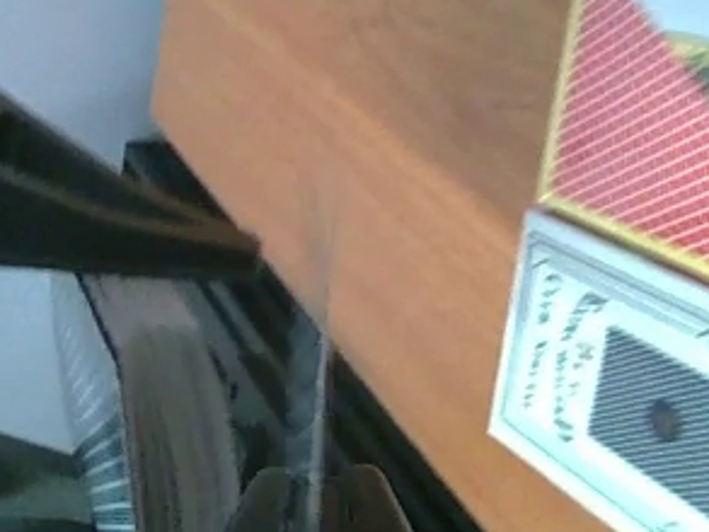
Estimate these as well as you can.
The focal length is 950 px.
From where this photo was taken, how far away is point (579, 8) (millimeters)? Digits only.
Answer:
221
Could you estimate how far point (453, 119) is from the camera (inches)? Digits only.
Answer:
11.7
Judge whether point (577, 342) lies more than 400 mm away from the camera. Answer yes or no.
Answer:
No.
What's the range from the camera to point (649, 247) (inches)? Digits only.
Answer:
8.3
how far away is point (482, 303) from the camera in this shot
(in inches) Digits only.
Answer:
11.6
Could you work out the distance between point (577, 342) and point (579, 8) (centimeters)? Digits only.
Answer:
8.0
